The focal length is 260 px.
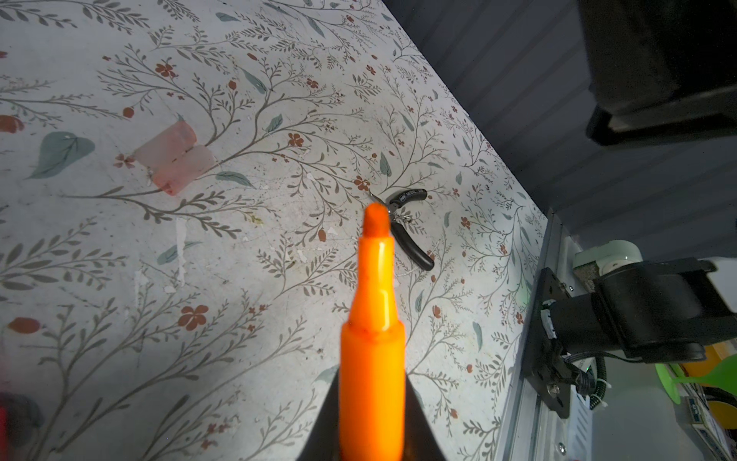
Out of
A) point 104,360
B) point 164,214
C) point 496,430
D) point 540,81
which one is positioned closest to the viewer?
point 104,360

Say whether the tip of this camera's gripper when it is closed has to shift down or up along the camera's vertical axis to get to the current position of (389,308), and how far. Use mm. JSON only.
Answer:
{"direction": "up", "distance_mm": 33}

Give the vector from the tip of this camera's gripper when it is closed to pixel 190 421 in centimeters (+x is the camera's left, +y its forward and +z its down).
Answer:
(9.0, 3.4, 4.0)

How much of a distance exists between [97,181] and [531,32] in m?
0.627

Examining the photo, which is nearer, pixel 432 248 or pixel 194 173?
pixel 194 173

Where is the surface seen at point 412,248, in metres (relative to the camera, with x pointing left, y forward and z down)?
(-0.044, 0.257, 0.017)

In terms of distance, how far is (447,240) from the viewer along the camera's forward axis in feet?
1.016

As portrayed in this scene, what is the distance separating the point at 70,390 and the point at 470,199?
40.4 centimetres

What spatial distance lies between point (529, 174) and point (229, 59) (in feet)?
1.882

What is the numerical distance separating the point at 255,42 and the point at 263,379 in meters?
0.297

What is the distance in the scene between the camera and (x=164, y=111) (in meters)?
0.187

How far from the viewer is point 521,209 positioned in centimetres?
47.5

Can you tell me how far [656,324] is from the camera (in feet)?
0.787

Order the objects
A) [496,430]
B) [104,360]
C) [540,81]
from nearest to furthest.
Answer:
1. [104,360]
2. [496,430]
3. [540,81]

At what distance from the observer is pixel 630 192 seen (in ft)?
1.578

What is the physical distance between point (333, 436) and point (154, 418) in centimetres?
11.6

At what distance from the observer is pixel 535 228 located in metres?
0.471

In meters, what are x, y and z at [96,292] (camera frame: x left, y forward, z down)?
(0.137, 0.130, 0.030)

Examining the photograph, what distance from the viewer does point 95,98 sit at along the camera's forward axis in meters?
0.166

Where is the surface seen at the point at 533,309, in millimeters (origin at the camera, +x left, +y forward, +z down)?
(-222, 348, 101)

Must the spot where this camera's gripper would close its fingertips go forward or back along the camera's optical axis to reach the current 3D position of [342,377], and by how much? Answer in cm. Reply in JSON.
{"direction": "back", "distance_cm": 3.5}

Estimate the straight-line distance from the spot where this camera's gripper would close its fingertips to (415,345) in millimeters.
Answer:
141

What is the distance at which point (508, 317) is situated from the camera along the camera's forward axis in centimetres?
31.2

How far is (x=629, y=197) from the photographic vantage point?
484 millimetres

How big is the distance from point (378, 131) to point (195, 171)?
21.2 cm

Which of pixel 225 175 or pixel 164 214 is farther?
pixel 225 175

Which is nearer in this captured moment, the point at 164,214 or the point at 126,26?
the point at 164,214
